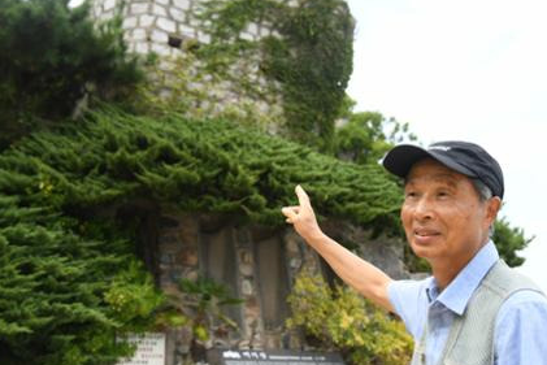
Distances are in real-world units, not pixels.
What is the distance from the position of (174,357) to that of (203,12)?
6338 mm

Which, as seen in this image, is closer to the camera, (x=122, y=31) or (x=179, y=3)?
(x=122, y=31)

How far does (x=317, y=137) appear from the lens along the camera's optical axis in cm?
1150

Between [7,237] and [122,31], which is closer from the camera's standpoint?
[7,237]

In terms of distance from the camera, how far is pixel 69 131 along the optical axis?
28.5ft

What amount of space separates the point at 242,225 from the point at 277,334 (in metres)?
1.60

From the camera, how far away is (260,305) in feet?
30.3

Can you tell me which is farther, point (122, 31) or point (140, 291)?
point (122, 31)

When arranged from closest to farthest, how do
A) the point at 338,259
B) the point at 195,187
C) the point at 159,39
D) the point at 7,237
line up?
the point at 338,259 < the point at 7,237 < the point at 195,187 < the point at 159,39

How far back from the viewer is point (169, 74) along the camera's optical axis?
10.7m

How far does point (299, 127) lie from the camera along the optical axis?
37.3 feet

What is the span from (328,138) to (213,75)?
7.76ft

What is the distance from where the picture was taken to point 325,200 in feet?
27.8

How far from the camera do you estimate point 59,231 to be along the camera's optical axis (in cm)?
721

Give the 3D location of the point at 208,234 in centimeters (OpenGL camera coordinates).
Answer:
(-96, -77, -951)

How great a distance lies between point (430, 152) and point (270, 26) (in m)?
10.6

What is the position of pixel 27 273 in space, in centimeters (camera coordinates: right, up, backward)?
(-253, -94, -675)

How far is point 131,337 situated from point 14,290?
5.62 feet

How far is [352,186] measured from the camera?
912 centimetres

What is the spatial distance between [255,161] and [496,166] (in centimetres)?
661

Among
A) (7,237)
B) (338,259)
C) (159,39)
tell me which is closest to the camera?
(338,259)

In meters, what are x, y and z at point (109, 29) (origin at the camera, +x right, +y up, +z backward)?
(-2.32, 2.18, -9.10)

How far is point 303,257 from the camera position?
31.2 feet
